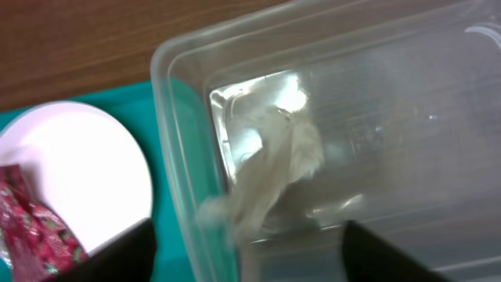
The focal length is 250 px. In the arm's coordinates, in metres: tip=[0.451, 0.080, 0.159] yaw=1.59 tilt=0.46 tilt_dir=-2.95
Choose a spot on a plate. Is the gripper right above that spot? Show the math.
Plate: pixel (75, 150)
Going straight down, the gripper lands at: (262, 179)
Error right in the image: about -0.201 m
Error up in the image: about 0.027 m
Image right, in the arm's axes = (cos(yaw), sin(yaw)) = (cos(1.59), sin(1.59)) = (-0.019, 1.000)
Image up, in the arm's axes = (-sin(yaw), cos(yaw)) = (-1.000, -0.019)
Move = error right * image right + error up * image up = -0.201 * (-0.019, 1.000) + 0.027 * (-1.000, -0.019) = (-0.023, -0.202) m
Goal = tip + move = (0.451, 0.080) + (-0.023, -0.202) = (0.428, -0.122) m
Length of the move = sqrt((-0.023)^2 + (-0.202)^2) = 0.203 m
Lined up (within 0.02 m)? 0.203 >= 0.02, so no
